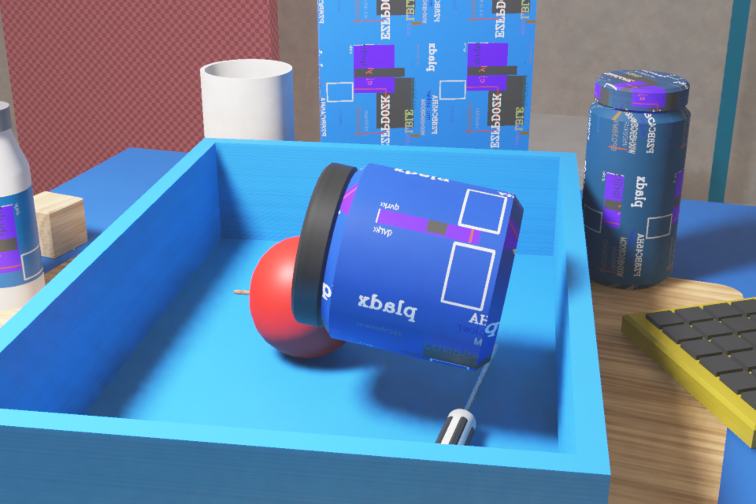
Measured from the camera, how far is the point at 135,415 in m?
0.526

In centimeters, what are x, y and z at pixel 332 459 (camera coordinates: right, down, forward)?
(-1.6, 7.4, 36.8)

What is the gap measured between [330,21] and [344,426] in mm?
347

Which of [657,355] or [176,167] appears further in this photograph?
[176,167]

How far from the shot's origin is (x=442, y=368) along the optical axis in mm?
572

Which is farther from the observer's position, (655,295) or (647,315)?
(655,295)

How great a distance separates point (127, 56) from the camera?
2636 mm

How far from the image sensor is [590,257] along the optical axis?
2.221 ft

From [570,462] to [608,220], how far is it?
1.055ft

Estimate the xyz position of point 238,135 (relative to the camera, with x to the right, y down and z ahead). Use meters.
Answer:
(-0.105, -0.087, 0.776)

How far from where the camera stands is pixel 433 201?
0.473 metres

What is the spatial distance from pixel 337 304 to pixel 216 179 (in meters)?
0.285

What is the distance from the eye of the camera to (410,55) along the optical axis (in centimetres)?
76.6

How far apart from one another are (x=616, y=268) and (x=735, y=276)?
0.092 meters

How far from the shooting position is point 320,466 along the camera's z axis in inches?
14.55

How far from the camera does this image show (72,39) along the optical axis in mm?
2665

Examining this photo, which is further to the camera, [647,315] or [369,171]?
[647,315]
